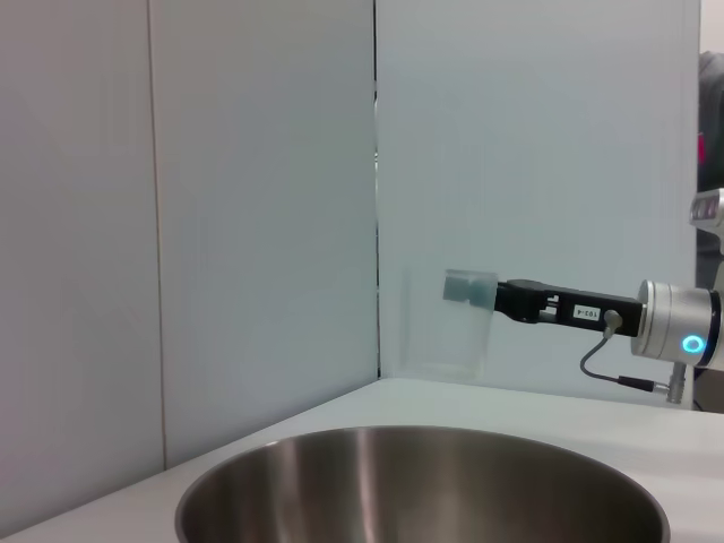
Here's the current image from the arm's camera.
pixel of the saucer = can't see any saucer
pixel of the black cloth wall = not found
viewer distance to the point at 489,105 = 87 centimetres
pale panelled wall in frame = 1
